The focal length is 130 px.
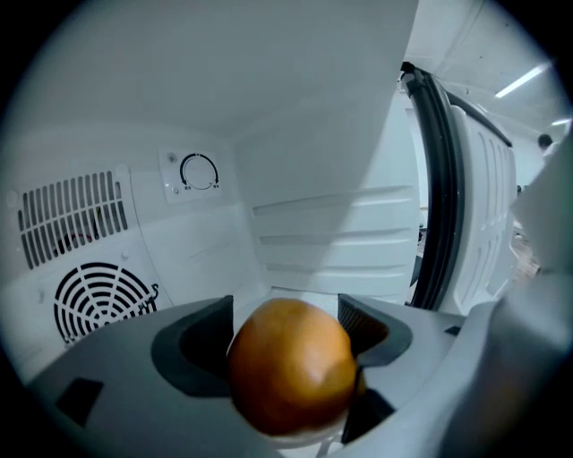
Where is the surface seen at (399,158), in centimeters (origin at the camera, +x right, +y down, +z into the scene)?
(10.3, -6.6, 9.5)

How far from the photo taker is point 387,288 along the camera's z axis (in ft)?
0.442

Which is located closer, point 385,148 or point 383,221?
point 385,148

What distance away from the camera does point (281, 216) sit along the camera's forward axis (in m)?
0.159

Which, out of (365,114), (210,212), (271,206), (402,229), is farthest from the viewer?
(271,206)

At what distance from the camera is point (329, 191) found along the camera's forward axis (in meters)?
0.129

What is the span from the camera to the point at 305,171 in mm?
131

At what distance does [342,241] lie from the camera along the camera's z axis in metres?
0.140

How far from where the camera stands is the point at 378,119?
8.9 centimetres

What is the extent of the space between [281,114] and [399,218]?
0.157 meters

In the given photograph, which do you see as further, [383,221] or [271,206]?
[271,206]

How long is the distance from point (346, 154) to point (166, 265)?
19.0 cm

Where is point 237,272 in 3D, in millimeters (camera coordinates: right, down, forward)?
(-66, 56, 168)

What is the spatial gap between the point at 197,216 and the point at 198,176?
0.043m

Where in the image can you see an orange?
(291, 375)

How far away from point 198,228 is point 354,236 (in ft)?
0.532

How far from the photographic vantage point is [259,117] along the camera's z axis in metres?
0.114

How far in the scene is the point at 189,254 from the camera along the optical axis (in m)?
0.113
